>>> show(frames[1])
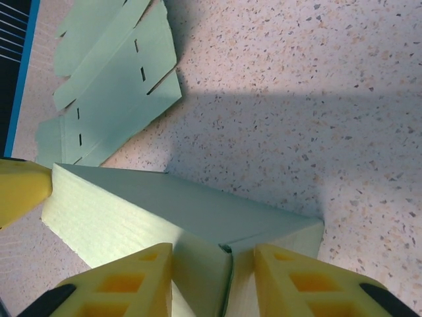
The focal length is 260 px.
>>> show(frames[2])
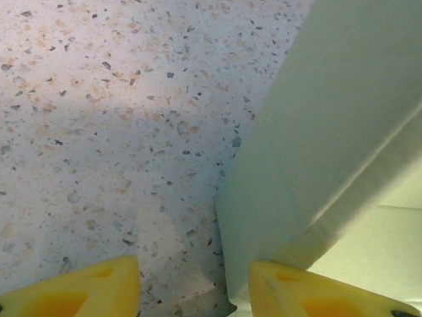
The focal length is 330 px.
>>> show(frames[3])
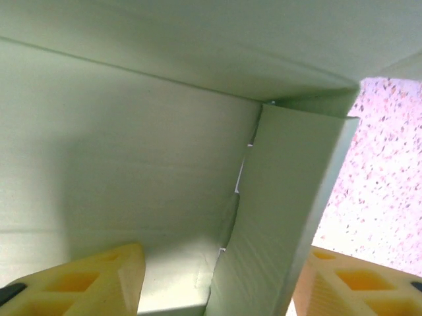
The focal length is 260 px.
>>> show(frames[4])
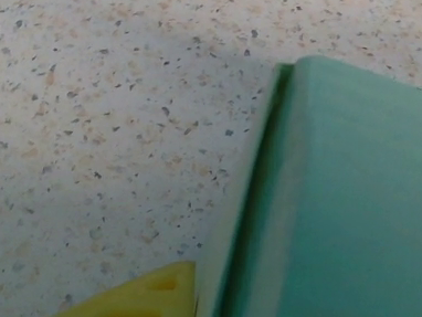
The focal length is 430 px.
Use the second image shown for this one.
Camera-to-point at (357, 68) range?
Roughly 6.3 cm
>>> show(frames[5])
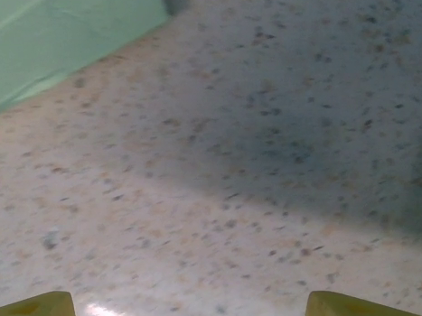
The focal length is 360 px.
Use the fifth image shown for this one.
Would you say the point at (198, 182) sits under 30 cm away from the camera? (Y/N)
Y
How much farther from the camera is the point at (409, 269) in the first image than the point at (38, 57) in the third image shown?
6.4 cm
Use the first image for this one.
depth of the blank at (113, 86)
Roughly 32.6 cm
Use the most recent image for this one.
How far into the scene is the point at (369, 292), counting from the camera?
Roughly 12.7 cm
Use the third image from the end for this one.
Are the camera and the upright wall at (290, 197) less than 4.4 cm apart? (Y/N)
N
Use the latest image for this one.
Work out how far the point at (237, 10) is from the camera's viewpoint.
Roughly 13.3 cm
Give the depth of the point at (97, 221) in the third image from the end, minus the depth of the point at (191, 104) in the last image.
-5.0 cm
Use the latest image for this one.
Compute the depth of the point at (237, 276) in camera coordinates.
Roughly 13.7 cm
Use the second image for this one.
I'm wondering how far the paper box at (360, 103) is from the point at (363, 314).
Roughly 4.0 cm
